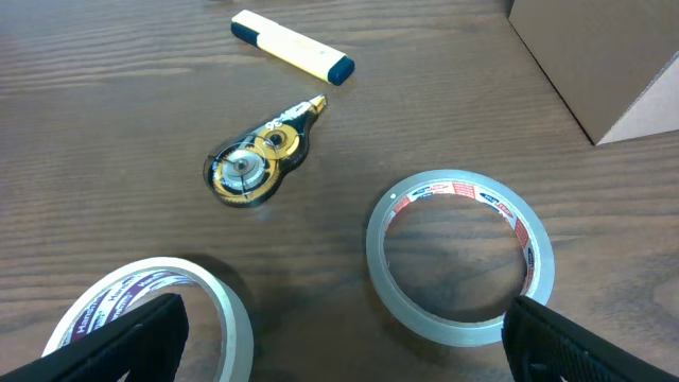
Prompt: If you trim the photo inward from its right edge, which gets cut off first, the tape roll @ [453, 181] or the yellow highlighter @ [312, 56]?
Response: The tape roll.

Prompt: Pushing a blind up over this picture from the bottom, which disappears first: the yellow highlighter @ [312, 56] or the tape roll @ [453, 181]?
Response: The tape roll.

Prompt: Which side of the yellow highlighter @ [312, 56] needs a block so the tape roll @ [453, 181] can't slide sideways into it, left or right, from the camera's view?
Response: Right.

